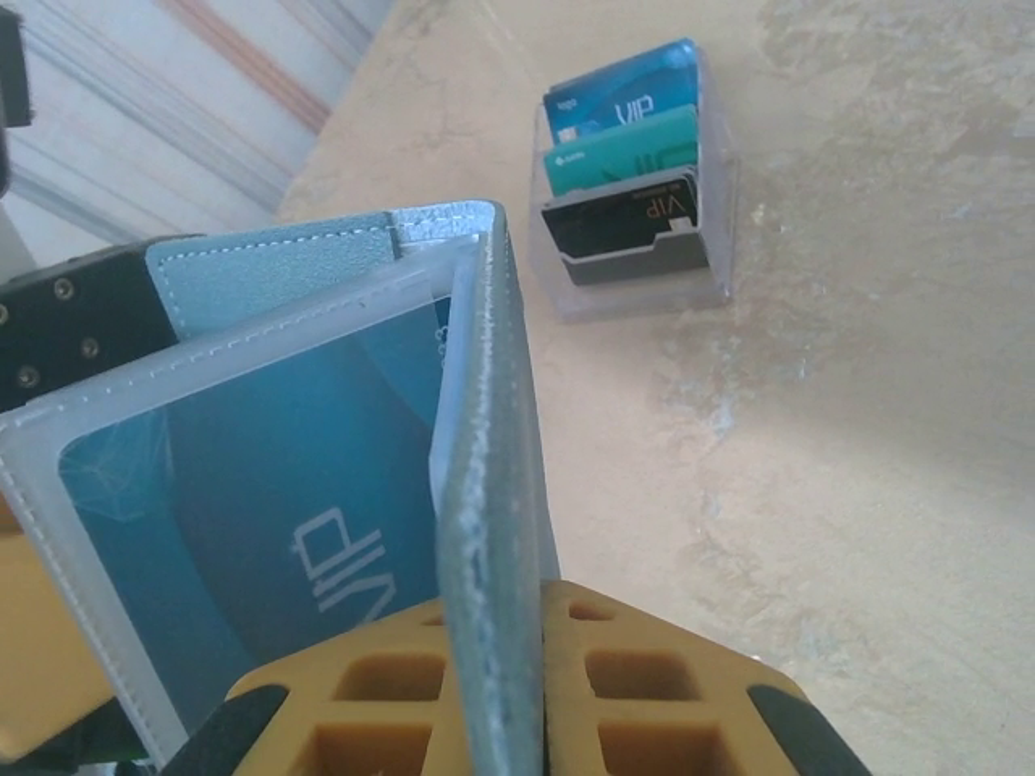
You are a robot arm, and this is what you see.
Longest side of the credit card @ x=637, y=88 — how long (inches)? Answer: 3.4 inches
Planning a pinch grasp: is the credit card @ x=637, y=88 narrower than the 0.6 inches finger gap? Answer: nope
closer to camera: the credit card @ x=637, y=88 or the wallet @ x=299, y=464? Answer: the wallet
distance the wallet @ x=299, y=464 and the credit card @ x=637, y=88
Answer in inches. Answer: 12.6 inches
